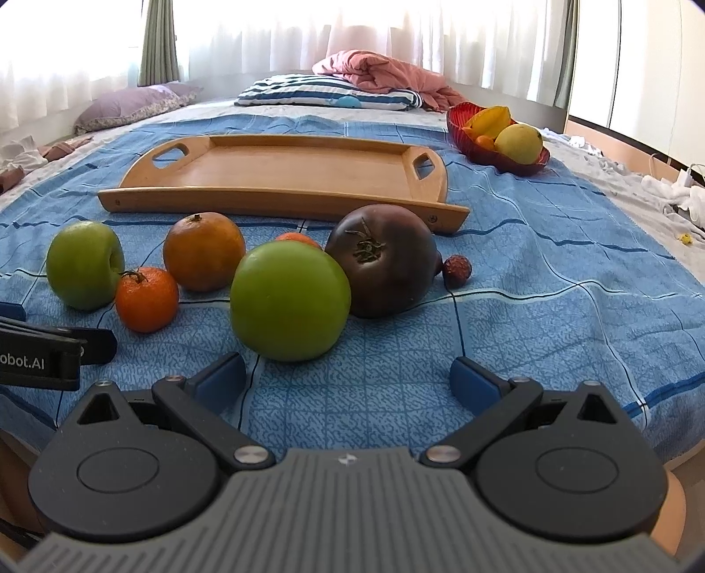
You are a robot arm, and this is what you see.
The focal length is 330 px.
would the mid-frame green apple at (290, 302) be more than 0.9 inches across
yes
Need the closer of the mid-frame green apple at (290, 302) and the soft bed at (550, 308) to the camera.
the mid-frame green apple
